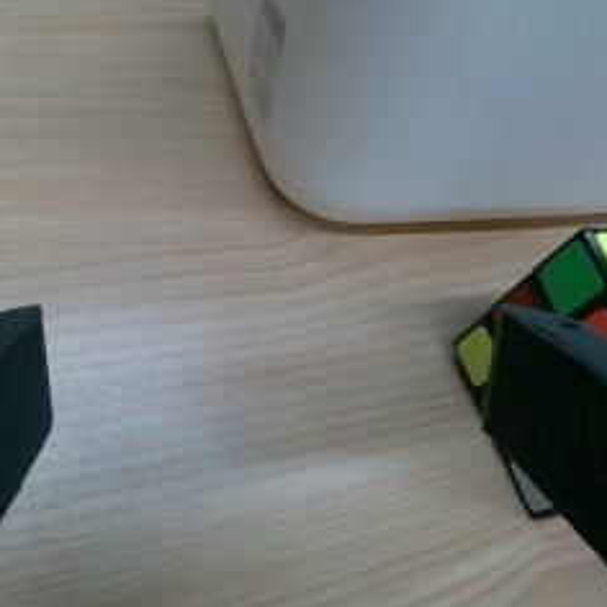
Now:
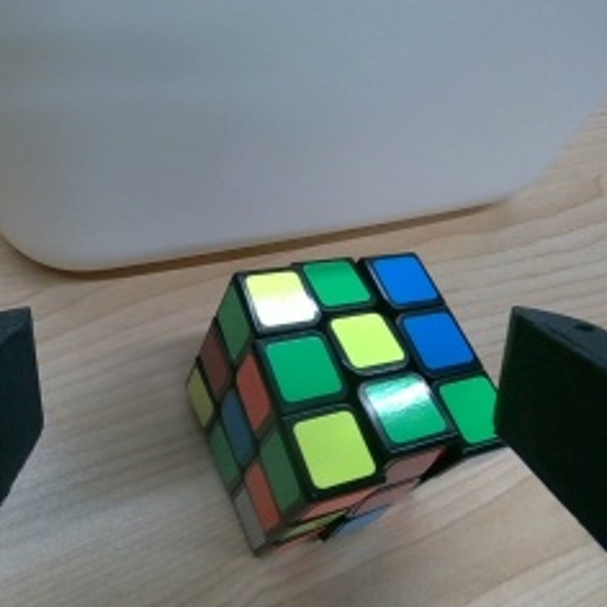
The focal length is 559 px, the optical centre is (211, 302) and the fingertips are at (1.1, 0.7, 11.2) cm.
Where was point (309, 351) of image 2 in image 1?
out of view
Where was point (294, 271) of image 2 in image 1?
out of view
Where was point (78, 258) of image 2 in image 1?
[346, 210]
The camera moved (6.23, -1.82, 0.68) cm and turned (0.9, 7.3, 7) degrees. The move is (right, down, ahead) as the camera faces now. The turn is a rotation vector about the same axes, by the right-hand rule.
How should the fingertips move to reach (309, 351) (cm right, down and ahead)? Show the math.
In image 1: out of view, so can't triangulate
Estimated depth ≈ 12.7 cm
Right of the camera = (x − centre x) × depth / focal length = (309 − 211) × 12.7 / 559 = 2.2 cm
Down from the camera = (y − centre y) × depth / focal length = (351 − 302) × 12.7 / 559 = 1.1 cm
Offset = (right, down, depth) − fingertips = (2.2, 1.1, 12.7) − (1.1, 0.7, 11.2) = (1.1, 0.4, 1.5) cm
Would closing now pinch that exact spot? maybe
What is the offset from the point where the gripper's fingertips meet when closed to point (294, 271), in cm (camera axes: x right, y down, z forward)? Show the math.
In image 1: out of view, so can't triangulate
Estimated depth ≈ 14.1 cm
Right of the camera = (x − centre x) × depth / focal length = (294 − 211) × 14.1 / 559 = 2.1 cm
Down from the camera = (y − centre y) × depth / focal length = (271 − 302) × 14.1 / 559 = -0.8 cm
Offset = (right, down, depth) − fingertips = (2.1, -0.8, 14.1) − (1.1, 0.7, 11.2) = (1.0, -1.5, 2.9) cm
Would closing now pinch that exact spot? no
